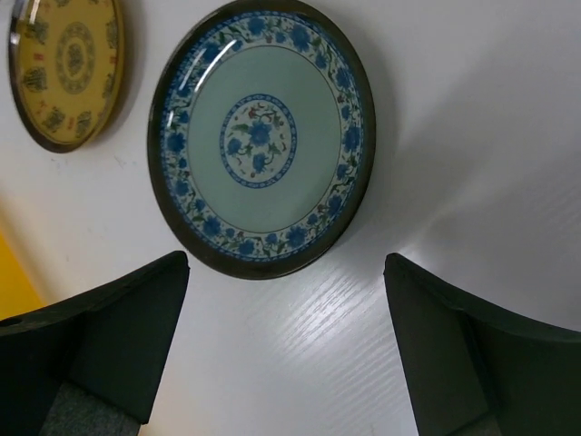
fingertip plane to the gold-patterned plate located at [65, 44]: 208mm.
side shift to align with the gold-patterned plate: Left: 185mm.
